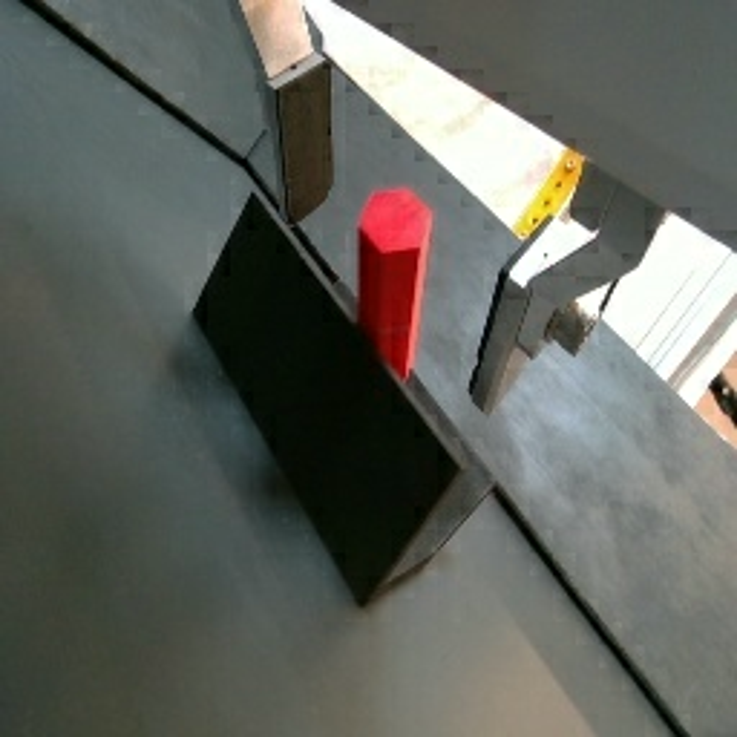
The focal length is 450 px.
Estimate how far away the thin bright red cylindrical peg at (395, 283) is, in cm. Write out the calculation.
Physical size ≈ 1.9 cm
Edges: (361, 283), (421, 283)
Size in pixels = 421 − 361 = 60 px
Depth = focal length × physical size / size in pixels = 450 × 1.9 / 60 = 14.2 cm
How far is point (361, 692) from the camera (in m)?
0.122
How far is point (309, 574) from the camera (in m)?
0.139
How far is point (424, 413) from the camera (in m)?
0.145
